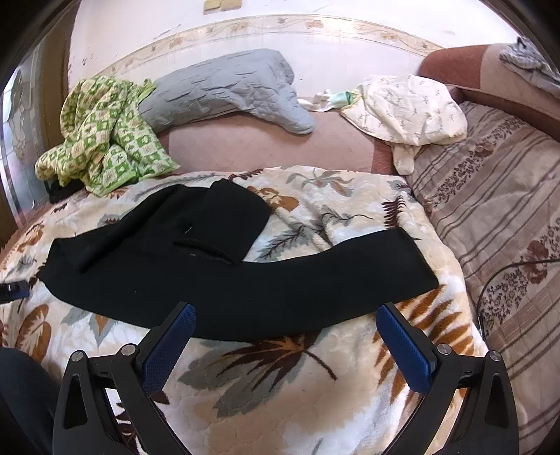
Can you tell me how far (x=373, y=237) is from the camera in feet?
0.743

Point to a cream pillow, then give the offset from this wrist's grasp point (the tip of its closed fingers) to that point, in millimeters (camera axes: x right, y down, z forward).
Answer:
(410, 109), offset (324, -381, 286)

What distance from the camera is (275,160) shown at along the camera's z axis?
22.36 inches

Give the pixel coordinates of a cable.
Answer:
(484, 287)

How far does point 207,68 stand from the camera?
1.629 feet

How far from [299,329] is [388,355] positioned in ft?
0.287

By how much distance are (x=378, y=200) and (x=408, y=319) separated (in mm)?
298

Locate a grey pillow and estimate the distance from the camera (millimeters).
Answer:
(228,88), 446 millimeters

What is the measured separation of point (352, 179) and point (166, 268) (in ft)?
1.486

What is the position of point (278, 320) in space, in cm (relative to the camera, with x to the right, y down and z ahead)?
(-0.6, 7.5, 19.3)

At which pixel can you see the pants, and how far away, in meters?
[224, 273], 0.249 meters

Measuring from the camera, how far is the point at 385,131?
1.595ft

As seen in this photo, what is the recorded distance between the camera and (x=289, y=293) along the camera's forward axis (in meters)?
0.215

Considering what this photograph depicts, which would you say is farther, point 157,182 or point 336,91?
point 336,91

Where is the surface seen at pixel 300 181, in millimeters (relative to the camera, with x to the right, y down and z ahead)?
(31, -124, 438)

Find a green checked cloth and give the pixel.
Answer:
(105, 137)

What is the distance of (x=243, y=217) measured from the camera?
329 millimetres

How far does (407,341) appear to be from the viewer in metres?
0.074

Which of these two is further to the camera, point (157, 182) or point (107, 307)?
point (157, 182)

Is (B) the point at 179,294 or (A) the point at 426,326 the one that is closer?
(A) the point at 426,326

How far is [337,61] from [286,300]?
0.860 m

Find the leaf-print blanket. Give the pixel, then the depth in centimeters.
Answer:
(315, 385), 15.3 centimeters

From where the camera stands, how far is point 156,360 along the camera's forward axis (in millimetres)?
65
